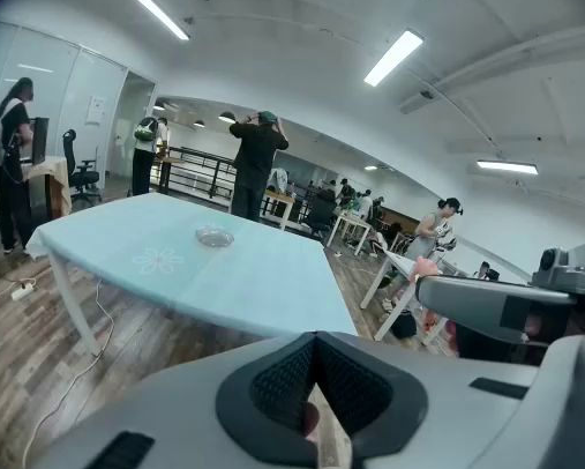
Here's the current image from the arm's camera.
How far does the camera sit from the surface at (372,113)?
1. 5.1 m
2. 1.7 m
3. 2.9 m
3
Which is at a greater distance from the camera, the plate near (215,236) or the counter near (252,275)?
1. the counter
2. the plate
2
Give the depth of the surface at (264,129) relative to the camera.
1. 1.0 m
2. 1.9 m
2
